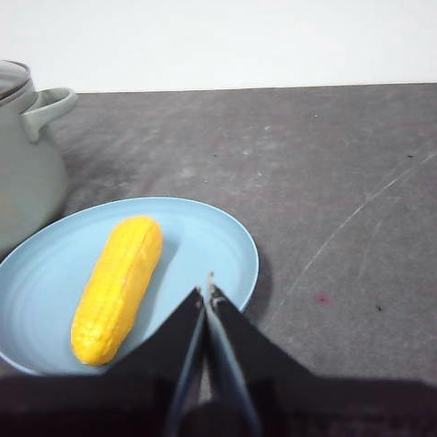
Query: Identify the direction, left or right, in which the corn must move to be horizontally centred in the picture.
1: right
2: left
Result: 1: right
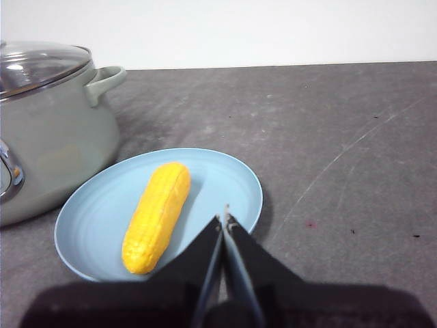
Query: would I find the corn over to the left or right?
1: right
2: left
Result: 2: left
